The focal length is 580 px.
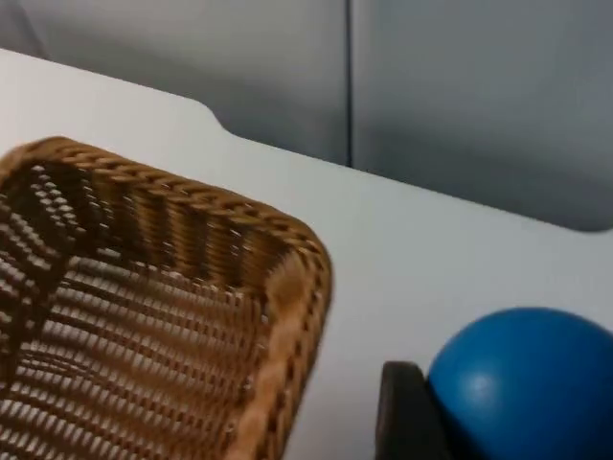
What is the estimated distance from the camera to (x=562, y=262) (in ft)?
1.64

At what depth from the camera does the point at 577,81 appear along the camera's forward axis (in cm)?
46.0

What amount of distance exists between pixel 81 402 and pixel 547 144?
0.44 meters

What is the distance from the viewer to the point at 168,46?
63.1cm

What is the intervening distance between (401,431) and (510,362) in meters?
0.03

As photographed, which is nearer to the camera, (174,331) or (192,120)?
(174,331)

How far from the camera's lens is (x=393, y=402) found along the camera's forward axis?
98mm

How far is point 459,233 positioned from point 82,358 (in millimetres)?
328

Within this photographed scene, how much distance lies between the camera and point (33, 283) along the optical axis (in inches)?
17.20

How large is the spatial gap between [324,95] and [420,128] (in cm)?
10.2

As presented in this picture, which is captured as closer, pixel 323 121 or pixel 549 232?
pixel 549 232

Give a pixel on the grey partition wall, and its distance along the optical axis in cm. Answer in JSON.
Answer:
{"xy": [460, 95], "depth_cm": 51.9}

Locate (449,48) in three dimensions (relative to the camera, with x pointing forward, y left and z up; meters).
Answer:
(0.481, -0.118, 0.162)

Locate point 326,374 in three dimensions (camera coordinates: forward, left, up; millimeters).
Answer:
(453, -16, -99)

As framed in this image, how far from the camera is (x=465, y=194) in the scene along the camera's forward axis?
2.049 ft

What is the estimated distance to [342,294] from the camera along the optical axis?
48.9 cm

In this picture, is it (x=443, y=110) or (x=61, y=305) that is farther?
(x=443, y=110)

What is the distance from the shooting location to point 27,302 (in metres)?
0.43
